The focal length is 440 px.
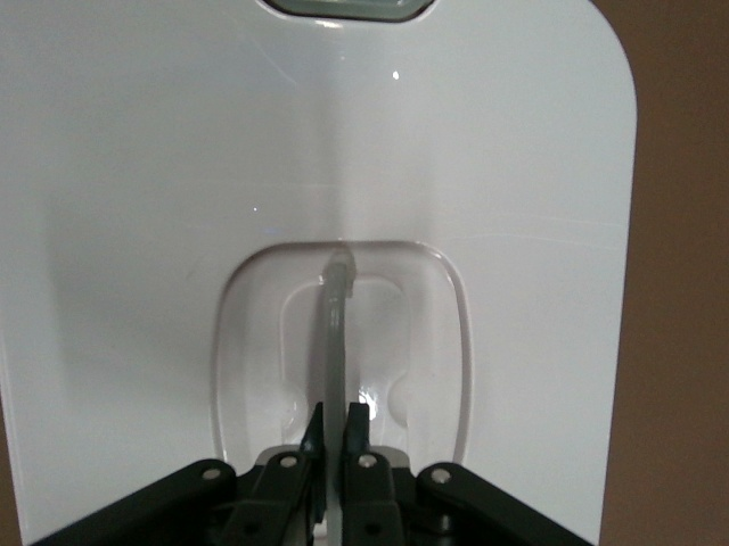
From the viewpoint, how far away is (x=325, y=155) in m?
0.153

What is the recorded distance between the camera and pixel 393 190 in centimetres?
15.8

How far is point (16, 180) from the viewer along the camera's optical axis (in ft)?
0.474

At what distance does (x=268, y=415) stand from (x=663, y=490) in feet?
1.249

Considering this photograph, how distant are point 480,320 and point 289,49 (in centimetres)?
11.7

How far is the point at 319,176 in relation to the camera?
15.4 centimetres

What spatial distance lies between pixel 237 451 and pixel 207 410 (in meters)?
0.021

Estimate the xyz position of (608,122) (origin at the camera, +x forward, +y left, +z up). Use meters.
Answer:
(0.163, -0.090, 0.058)

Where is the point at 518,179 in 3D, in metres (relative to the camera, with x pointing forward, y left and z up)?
(0.162, -0.056, 0.036)

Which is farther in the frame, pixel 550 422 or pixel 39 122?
pixel 550 422

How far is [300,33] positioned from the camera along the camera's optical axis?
5.62 inches

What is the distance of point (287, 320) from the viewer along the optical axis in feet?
0.532

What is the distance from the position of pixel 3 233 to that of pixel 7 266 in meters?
0.011

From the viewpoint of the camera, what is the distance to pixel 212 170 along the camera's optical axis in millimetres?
149

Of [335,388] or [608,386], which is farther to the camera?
[608,386]

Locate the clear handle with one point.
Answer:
[338, 307]

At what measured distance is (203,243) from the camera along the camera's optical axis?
153 millimetres
